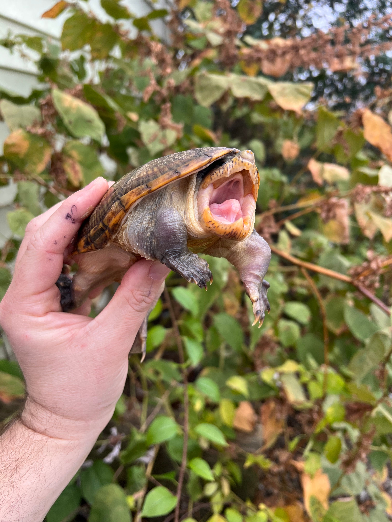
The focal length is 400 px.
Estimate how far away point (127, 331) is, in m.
0.216
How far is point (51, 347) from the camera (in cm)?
21.1
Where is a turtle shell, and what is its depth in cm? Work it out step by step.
Location: (140, 189)
Edges: (71, 253), (223, 147)
Apparent size = √((223 - 71)² + (253 - 147)²) = 185 px
Physical size ≈ 9.3 cm
Depth = focal length · physical size / apparent size = 400 · 9.3 / 185 = 20.1 cm
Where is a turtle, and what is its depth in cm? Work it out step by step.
Location: (174, 226)
Edges: (60, 276), (256, 200)
Apparent size = √((256 - 60)² + (276 - 200)²) = 210 px
Physical size ≈ 10.8 cm
Depth = focal length · physical size / apparent size = 400 · 10.8 / 210 = 20.6 cm
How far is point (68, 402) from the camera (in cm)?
21.4
